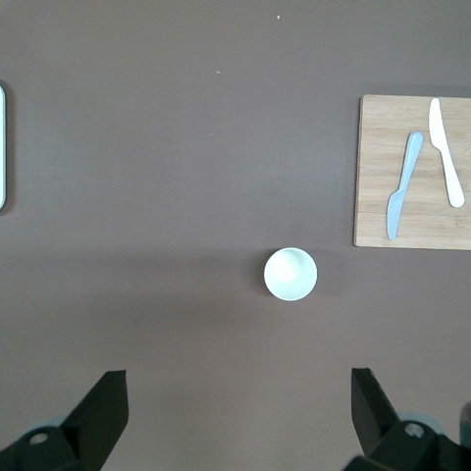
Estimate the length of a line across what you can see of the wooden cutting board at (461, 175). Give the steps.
Real span: about 23.9 cm
Edge pixels: (459, 249), (465, 99)
Apparent span = sqrt((465 - 459)^2 + (249 - 99)^2) = 150 px
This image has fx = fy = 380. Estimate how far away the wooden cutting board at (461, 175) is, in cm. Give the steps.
Depth = focal length * real span / apparent span = 380 * 23.9 / 150 = 60.5 cm
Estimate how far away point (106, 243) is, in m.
0.62
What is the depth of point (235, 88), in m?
0.60
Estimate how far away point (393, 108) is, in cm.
59.4
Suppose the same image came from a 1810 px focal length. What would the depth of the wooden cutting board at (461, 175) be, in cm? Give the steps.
Depth = focal length * real span / apparent span = 1810 * 23.9 / 150 = 288.4 cm
